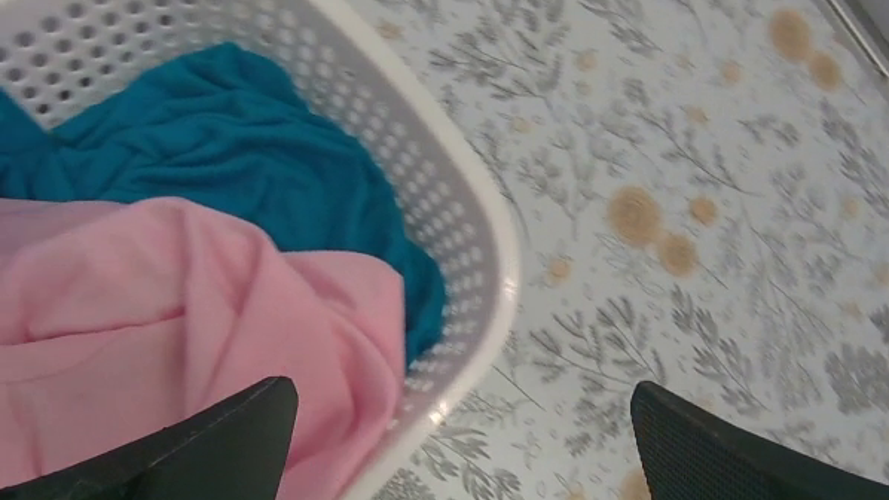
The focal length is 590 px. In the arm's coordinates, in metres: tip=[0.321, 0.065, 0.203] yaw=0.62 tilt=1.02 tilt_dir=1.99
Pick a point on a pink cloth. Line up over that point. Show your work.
Pink cloth: at (150, 310)
Where the gripper would land: (383, 390)
Error right in the picture ≈ -0.095 m
Error up in the picture ≈ 0.032 m
Picture right, in the arm's axes = (cos(yaw), sin(yaw)) = (cos(0.62), sin(0.62)) = (0.814, 0.581)
Picture up, in the arm's axes = (-sin(yaw), cos(yaw)) = (-0.581, 0.814)
Move = error right × picture right + error up × picture up = -0.095 × (0.814, 0.581) + 0.032 × (-0.581, 0.814) = (-0.096, -0.029) m
New position = tip + move = (0.321, 0.065) + (-0.096, -0.029) = (0.225, 0.036) m
Length of the move = √((-0.096)² + (-0.029)²) = 0.100 m
Lined up already (within 0.02 m)? 0.100 ≥ 0.02, so no
